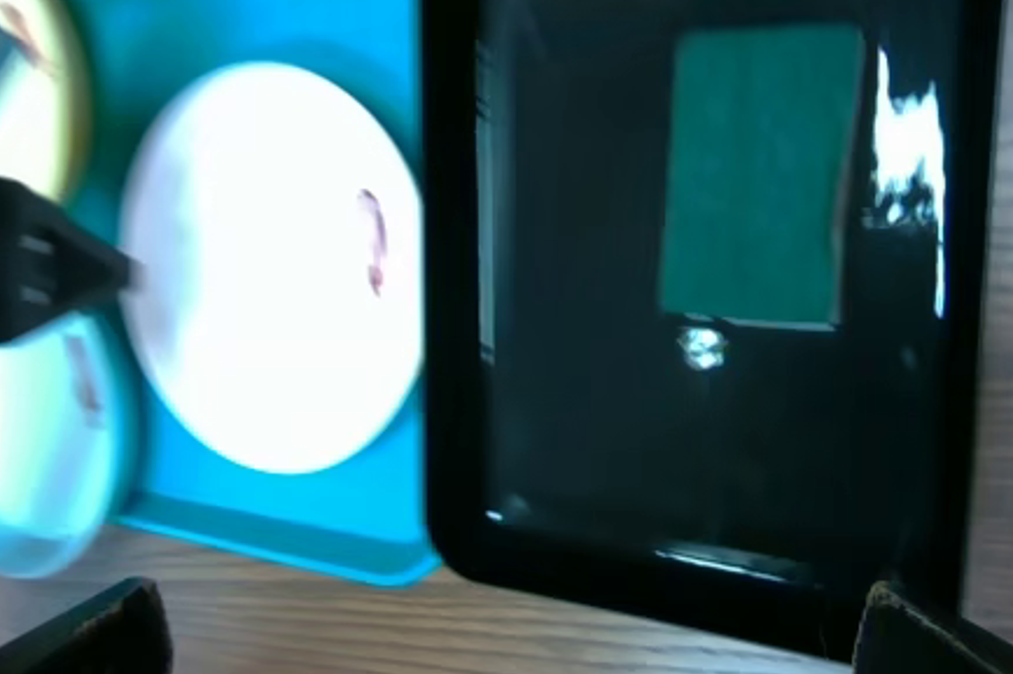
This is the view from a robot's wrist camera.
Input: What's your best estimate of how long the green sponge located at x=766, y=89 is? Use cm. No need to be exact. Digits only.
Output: 9
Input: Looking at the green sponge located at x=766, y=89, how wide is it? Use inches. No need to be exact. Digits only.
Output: 2
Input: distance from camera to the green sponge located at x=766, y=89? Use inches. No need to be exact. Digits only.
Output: 9
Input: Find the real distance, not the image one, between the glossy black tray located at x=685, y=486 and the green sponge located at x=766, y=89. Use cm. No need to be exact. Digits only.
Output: 14
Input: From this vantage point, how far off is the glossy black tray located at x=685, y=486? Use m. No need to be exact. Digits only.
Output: 0.29
